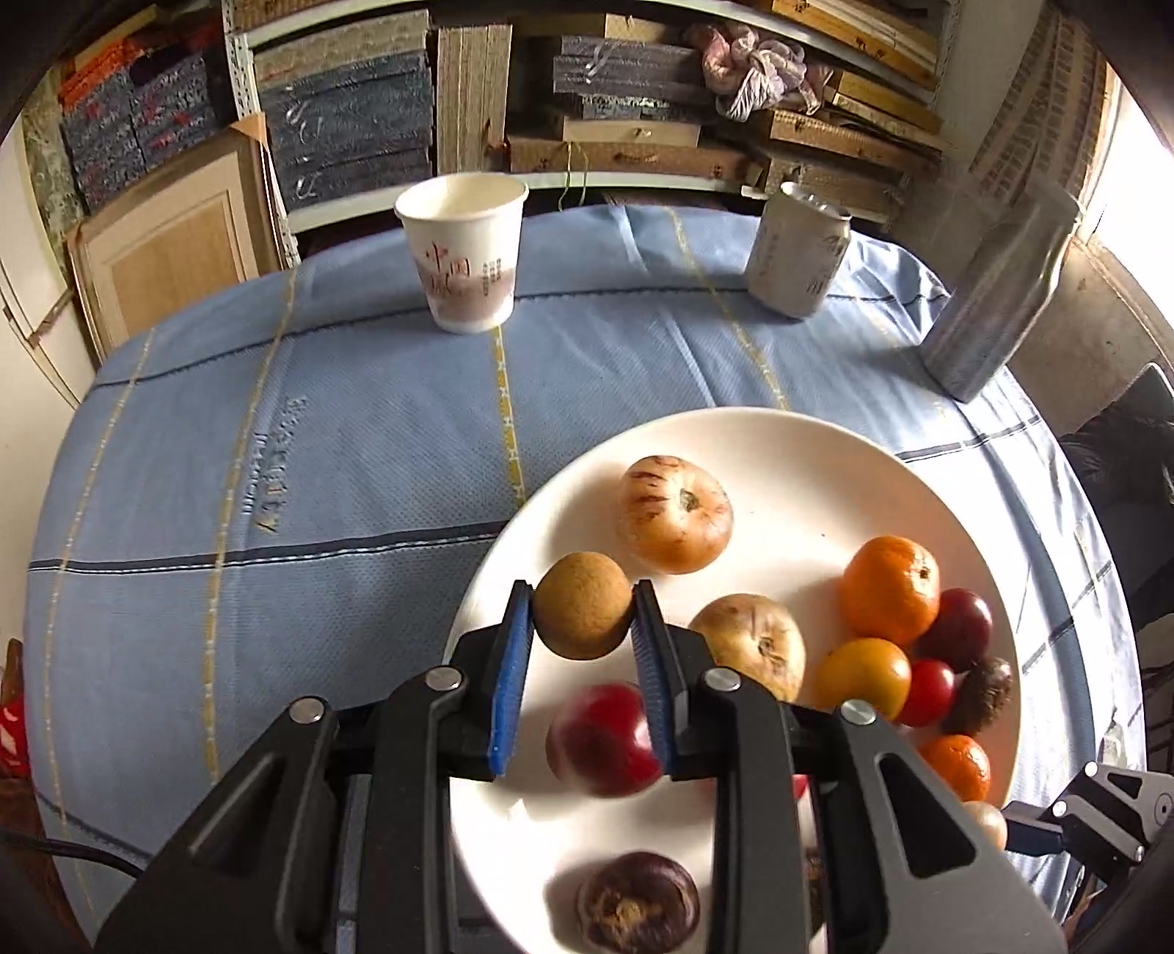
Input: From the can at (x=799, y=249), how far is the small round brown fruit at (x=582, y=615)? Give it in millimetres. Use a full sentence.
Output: distance from the can at (x=799, y=249) to the small round brown fruit at (x=582, y=615) is roughly 273 millimetres
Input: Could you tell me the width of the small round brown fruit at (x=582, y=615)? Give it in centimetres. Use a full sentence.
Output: The breadth of the small round brown fruit at (x=582, y=615) is about 2.5 centimetres.
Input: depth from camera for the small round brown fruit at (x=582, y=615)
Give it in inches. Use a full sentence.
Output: Measured from the camera, the small round brown fruit at (x=582, y=615) is 4.2 inches away.
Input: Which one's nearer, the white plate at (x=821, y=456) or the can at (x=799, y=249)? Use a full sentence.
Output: Of the white plate at (x=821, y=456) and the can at (x=799, y=249), the camera is closer to the white plate.
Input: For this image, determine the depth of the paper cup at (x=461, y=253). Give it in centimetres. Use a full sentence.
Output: The camera sees the paper cup at (x=461, y=253) at a depth of 20.6 centimetres.
